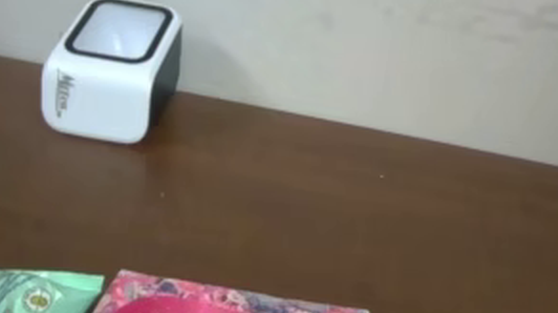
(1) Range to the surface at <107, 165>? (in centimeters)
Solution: Roughly 50 cm.
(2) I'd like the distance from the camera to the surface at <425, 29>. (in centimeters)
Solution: I'd estimate 57 cm.
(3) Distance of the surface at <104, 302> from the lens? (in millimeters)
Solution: Looks like 280 mm.
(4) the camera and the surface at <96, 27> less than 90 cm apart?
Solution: Yes.
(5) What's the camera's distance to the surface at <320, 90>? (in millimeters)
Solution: The camera is 622 mm from the surface at <320, 90>.
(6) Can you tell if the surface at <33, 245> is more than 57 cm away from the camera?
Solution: No.
